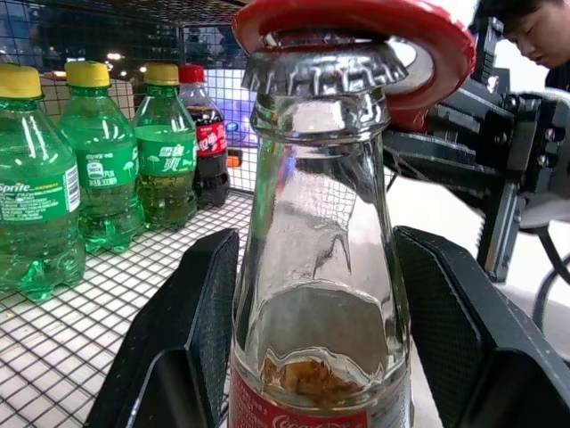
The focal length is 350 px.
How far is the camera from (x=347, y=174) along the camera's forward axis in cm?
7.8

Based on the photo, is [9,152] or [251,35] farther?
[9,152]

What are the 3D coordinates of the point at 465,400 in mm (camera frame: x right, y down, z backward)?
(34, 35, -66)

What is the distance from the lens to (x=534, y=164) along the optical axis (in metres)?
0.129

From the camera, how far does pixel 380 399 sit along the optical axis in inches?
3.15

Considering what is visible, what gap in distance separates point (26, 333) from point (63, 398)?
6.8 centimetres

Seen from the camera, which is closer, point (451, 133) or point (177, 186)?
point (451, 133)

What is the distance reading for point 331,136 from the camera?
0.243ft

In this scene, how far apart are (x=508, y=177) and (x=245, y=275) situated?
0.370 feet

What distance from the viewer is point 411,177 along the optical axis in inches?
5.31

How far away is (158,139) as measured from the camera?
32.7cm

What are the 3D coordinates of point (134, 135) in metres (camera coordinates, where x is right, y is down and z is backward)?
(-0.136, -0.071, -0.314)

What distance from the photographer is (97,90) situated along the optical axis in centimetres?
28.0

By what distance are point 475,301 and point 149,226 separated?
348 millimetres

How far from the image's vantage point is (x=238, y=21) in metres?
0.069

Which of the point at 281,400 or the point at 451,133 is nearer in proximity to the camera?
the point at 281,400

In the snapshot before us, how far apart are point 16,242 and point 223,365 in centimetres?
22.6
